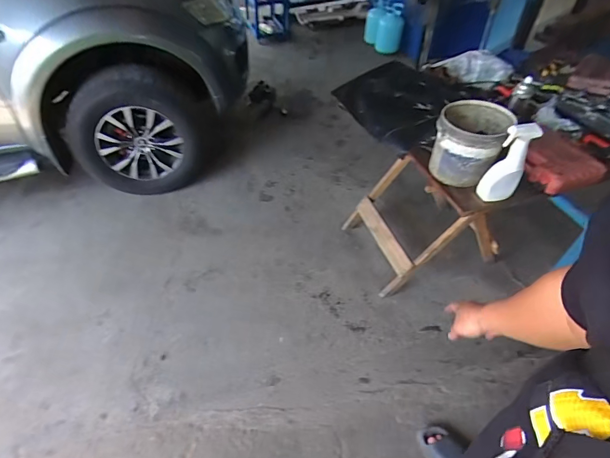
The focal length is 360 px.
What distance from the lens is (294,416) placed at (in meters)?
1.335

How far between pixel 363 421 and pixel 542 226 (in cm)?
120.2

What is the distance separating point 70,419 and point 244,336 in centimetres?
73.3

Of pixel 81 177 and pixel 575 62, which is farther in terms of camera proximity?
pixel 81 177

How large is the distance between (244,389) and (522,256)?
1.450 meters

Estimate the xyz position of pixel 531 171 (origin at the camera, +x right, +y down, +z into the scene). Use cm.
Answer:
(67.1, -16.7, 113.7)

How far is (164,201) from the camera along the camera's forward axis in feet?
6.686

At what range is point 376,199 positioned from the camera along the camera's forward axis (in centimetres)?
193.4

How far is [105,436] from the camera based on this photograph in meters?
1.248

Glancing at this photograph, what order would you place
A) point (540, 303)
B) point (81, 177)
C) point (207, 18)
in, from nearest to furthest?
1. point (540, 303)
2. point (207, 18)
3. point (81, 177)

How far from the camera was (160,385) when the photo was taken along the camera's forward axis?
1380 millimetres

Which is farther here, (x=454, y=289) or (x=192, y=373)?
(x=454, y=289)

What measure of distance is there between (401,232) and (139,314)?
135.9cm

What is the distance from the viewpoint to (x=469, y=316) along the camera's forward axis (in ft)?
2.442

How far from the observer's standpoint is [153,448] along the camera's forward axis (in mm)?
1221

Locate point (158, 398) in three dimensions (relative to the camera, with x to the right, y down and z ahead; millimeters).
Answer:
(-594, 686, 1350)

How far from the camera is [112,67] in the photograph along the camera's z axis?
4.813 ft

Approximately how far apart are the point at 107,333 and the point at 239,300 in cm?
60.8

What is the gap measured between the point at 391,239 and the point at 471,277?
1.536 feet

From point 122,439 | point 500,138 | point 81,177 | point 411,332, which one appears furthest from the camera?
point 81,177

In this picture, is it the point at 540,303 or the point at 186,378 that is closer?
the point at 540,303

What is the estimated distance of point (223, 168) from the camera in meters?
2.128

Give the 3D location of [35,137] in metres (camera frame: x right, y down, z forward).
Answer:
(-1.263, -0.427, 1.585)
